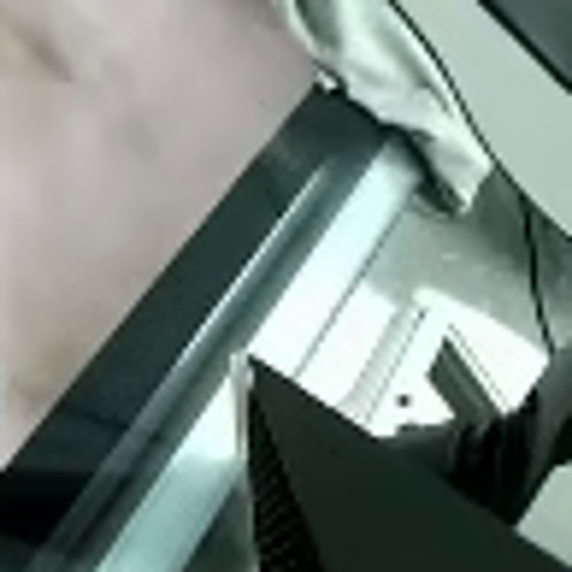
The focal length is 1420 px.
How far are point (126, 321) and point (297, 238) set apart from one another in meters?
0.182

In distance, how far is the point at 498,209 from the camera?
3.766 ft

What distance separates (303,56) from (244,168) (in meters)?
0.129

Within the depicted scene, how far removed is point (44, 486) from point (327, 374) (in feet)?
0.839

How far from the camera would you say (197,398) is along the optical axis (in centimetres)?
81.8

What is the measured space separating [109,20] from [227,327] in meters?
0.200

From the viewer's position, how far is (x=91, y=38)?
0.837 m

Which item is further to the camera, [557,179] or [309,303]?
[309,303]

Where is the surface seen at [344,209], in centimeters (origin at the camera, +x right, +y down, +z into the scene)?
(4.0, -5.3, 98.4)

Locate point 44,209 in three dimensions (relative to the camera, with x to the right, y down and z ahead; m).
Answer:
(-0.131, -0.041, 0.764)

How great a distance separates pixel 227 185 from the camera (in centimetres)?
89.6

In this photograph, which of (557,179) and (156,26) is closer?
(557,179)

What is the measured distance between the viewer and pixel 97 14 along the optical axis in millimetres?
848

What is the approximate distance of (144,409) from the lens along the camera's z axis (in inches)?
30.82

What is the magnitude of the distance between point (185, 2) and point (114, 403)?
29.4cm

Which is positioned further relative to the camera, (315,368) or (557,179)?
(315,368)

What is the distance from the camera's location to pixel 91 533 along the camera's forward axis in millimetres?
725

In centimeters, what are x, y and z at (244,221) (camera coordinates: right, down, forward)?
(-2.6, -4.1, 90.0)

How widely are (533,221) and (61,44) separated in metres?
0.504

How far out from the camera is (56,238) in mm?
765

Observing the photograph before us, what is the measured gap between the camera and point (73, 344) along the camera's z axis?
754 mm
